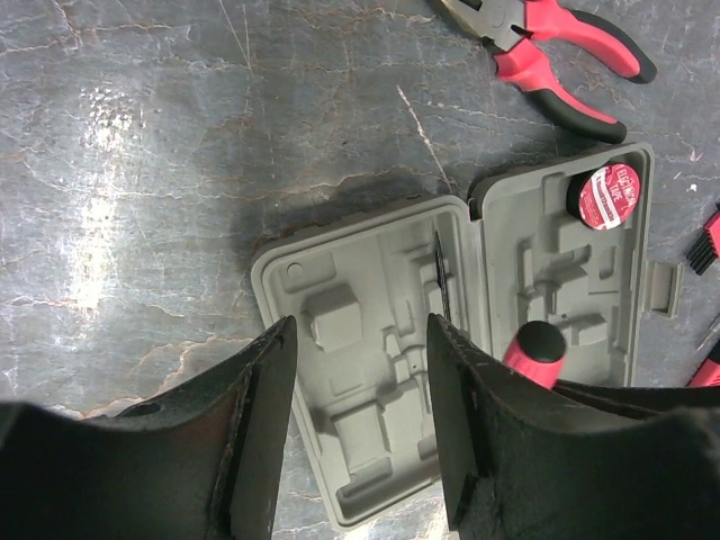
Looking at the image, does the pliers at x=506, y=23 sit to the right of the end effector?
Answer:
yes
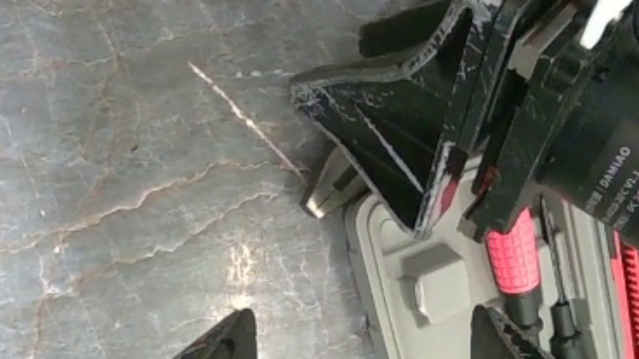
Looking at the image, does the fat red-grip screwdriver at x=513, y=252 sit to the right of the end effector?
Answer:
yes
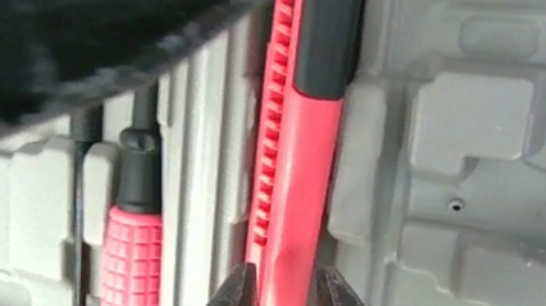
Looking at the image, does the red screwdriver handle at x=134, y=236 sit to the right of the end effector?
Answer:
no
